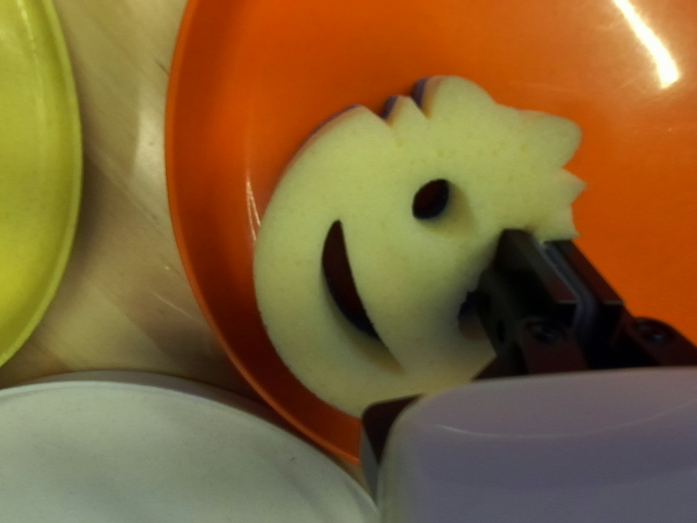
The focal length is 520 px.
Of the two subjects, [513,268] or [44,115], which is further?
[44,115]

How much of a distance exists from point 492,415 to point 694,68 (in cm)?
16.0

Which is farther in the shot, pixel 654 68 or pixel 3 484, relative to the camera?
pixel 3 484

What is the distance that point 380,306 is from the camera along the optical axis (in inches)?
6.31

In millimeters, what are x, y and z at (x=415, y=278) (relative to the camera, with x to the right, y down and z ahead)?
(20, 5, 158)

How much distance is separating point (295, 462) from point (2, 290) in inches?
5.37

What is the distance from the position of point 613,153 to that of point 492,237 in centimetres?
6.5

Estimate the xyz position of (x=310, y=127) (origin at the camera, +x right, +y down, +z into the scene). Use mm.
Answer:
(-13, -45, 174)

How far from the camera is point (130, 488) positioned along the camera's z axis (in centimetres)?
22.4

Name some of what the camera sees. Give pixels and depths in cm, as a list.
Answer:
- sponge [393,175]: 14.8 cm

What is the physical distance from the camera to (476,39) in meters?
0.168

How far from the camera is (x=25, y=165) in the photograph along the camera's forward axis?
173 mm

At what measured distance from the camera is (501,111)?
0.476ft

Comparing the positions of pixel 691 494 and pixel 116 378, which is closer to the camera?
pixel 691 494

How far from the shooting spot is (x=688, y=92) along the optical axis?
17.7 centimetres

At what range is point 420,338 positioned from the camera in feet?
0.537

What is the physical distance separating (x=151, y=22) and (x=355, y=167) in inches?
3.28

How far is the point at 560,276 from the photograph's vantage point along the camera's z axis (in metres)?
0.129
